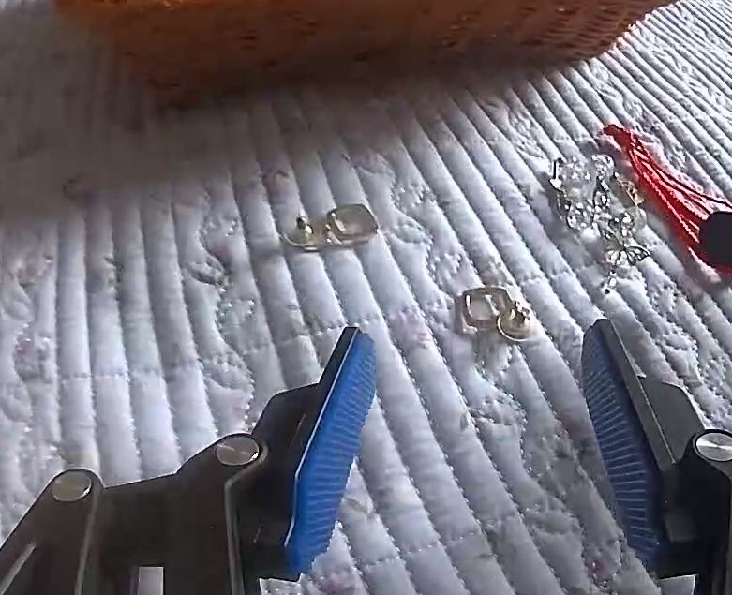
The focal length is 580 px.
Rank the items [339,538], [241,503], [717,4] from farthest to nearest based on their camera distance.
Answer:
[717,4] → [339,538] → [241,503]

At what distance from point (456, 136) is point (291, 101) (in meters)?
0.067

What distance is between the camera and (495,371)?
0.521ft

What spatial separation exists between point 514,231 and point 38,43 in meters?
0.246

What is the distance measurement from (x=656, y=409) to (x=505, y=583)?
71mm

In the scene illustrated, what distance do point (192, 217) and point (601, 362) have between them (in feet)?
0.445

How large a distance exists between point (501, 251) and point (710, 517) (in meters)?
0.131

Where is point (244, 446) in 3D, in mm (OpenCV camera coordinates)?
(-18, 22, 83)

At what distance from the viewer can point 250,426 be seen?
0.146m

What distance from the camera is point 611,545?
0.131m

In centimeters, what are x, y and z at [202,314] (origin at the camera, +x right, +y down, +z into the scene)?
(-4.8, 0.6, 16.4)

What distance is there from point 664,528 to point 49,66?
28.3 centimetres

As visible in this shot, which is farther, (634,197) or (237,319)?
(634,197)

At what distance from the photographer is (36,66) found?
0.744 ft

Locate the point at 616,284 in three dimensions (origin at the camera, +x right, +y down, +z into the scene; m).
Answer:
(0.082, -0.003, 0.179)

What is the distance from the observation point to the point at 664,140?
0.231 meters

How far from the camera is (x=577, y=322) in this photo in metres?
0.169

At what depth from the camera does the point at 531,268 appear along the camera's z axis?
18.0cm

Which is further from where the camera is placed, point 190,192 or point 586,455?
point 190,192

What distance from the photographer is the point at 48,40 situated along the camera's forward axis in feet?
0.786

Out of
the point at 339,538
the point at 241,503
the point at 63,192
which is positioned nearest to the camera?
the point at 241,503

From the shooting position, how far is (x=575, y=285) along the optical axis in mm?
178
